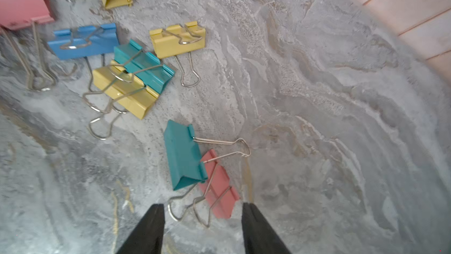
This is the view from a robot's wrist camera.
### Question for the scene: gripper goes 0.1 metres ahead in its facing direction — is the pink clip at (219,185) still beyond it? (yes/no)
no

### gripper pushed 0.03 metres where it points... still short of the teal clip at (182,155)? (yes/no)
yes

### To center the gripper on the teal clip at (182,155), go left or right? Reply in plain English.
For the teal clip at (182,155), it's left.

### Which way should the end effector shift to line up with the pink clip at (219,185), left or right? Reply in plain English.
It's right for the pink clip at (219,185).

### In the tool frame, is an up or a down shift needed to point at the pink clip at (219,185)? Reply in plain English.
Shift down.

